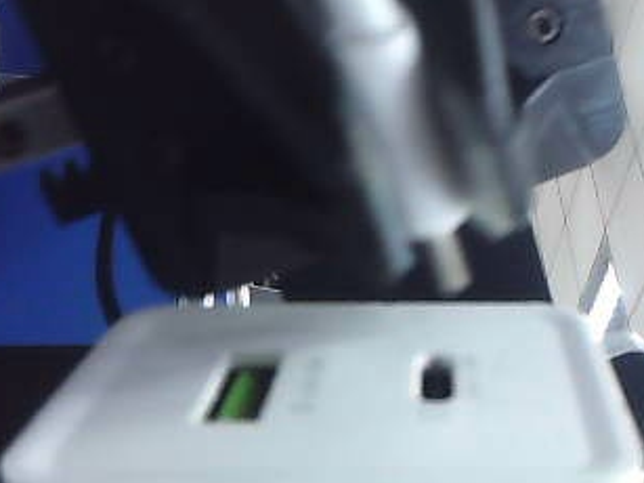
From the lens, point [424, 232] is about 3.6 inches away.
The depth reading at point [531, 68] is 5.7 inches.
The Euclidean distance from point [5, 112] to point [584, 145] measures 3.6 inches.
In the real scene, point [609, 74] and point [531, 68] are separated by 0.5 inches, point to point.
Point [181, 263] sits 5.4 inches from the camera.
